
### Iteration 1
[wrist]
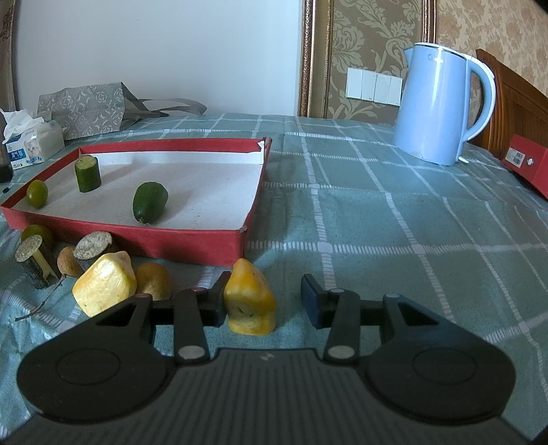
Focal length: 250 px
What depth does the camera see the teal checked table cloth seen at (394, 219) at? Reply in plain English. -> The distance from the camera to the teal checked table cloth seen at (394, 219) is 0.244m.
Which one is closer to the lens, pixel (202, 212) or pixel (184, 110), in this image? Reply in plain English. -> Of pixel (202, 212) and pixel (184, 110), the one in front from the camera's view is pixel (202, 212).

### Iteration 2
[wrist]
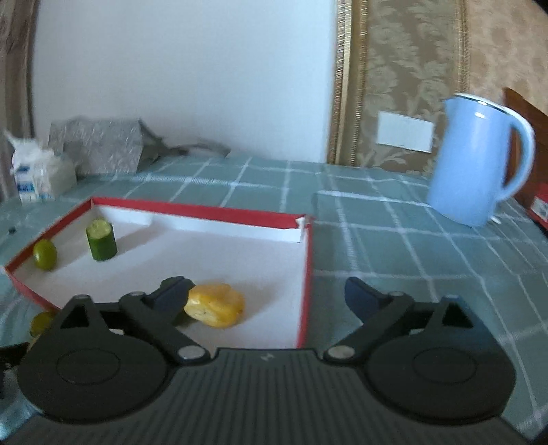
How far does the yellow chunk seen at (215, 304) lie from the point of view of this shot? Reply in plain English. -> In this image, the depth of the yellow chunk seen at (215, 304) is roughly 0.182m.
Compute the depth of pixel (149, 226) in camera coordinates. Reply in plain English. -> Looking through the camera, pixel (149, 226) is about 0.319m away.
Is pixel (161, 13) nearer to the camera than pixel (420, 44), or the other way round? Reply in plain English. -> Checking pixel (420, 44) against pixel (161, 13), the one with less depth is pixel (420, 44).
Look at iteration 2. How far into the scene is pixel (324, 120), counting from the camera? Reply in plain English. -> From the lens, pixel (324, 120) is about 0.676m away.
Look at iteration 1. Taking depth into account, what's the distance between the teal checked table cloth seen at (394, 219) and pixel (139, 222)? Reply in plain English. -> The distance from the teal checked table cloth seen at (394, 219) to pixel (139, 222) is 0.256m.

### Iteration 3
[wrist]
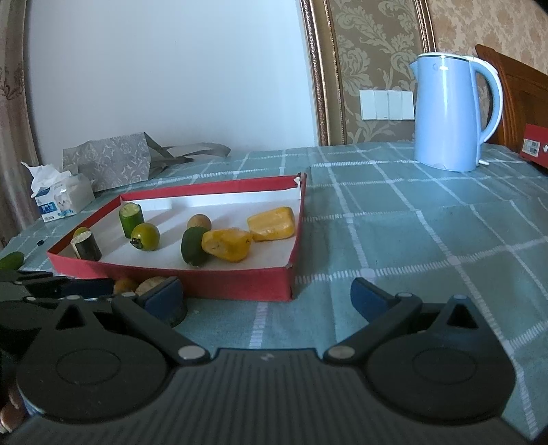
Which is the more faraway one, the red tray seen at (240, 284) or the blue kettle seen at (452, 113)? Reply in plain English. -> Of the red tray seen at (240, 284) and the blue kettle seen at (452, 113), the camera is farther from the blue kettle.
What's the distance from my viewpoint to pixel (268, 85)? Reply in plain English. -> The estimated depth of pixel (268, 85) from the camera is 0.726m.
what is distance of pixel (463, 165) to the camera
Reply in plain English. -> Measured from the camera, pixel (463, 165) is 0.381m away.

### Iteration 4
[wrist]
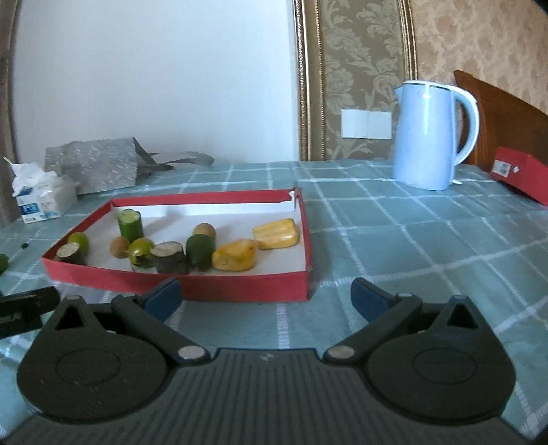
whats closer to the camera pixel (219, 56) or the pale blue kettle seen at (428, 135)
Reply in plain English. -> Between pixel (219, 56) and the pale blue kettle seen at (428, 135), the one closer to the camera is the pale blue kettle seen at (428, 135).
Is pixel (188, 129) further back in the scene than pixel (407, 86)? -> Yes
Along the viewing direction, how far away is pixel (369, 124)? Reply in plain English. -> The scene depth at pixel (369, 124) is 0.716m.

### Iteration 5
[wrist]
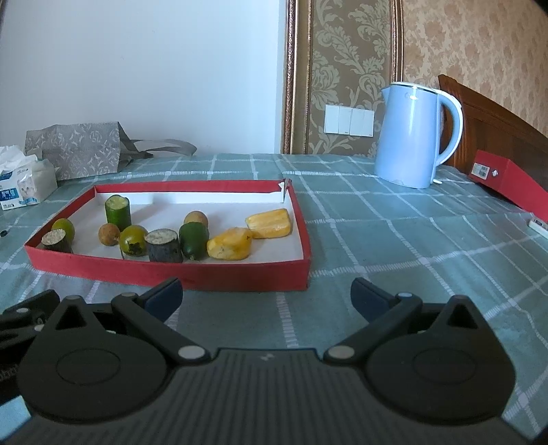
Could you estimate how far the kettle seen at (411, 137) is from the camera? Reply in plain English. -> The kettle seen at (411, 137) lies at roughly 0.476m from the camera.
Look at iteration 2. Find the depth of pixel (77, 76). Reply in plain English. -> Pixel (77, 76) has a depth from the camera of 0.662m.
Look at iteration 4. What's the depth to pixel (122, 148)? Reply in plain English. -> Looking through the camera, pixel (122, 148) is about 0.508m away.
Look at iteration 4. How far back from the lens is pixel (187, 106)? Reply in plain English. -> Pixel (187, 106) is at a depth of 0.757m.
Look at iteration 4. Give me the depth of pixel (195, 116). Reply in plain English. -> The z-distance from the camera to pixel (195, 116) is 0.772m.
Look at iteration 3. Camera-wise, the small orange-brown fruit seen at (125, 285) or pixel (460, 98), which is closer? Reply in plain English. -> Comparing the small orange-brown fruit seen at (125, 285) and pixel (460, 98), the smaller distance from the camera belongs to the small orange-brown fruit seen at (125, 285).
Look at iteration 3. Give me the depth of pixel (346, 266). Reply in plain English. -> The picture puts pixel (346, 266) at a depth of 0.219m.
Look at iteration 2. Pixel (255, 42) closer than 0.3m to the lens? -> No
